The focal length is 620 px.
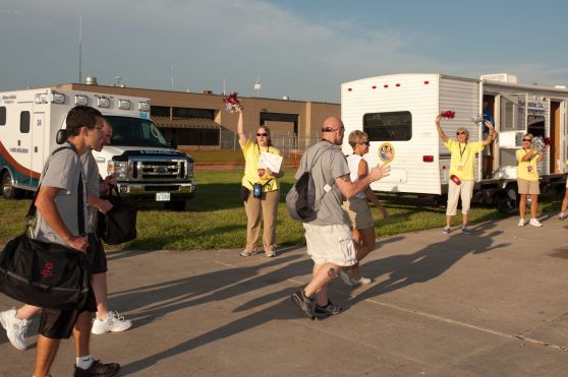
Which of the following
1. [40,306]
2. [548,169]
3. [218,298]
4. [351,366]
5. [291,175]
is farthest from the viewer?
[291,175]

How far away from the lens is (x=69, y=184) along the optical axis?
3.84 m

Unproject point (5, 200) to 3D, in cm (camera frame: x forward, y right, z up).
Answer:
(1564, -694, -30)

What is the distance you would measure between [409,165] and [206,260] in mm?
6084

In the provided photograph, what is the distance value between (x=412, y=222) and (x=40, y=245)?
9253 mm

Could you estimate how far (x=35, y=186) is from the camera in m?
14.4

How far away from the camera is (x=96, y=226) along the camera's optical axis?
199 inches

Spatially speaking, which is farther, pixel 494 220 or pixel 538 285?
pixel 494 220

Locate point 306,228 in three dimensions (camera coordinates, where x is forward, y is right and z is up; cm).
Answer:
(571, 21, -36)

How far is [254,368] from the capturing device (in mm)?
4545

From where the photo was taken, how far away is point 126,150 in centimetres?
1299

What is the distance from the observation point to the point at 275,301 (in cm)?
644

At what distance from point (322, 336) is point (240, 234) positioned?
5.44m

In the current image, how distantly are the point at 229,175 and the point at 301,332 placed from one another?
77.6ft

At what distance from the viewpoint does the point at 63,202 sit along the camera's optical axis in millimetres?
3901

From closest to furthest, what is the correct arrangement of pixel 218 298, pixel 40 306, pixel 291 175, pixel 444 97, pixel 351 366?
pixel 40 306
pixel 351 366
pixel 218 298
pixel 444 97
pixel 291 175

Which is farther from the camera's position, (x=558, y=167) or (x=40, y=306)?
(x=558, y=167)

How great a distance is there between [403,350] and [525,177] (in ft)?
26.4

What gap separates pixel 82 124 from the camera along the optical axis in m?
4.07

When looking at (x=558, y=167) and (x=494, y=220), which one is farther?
(x=558, y=167)

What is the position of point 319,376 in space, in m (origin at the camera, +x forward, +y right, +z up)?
(4.39, 0.25, -1.33)

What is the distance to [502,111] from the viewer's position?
550 inches

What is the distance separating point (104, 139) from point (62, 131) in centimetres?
30
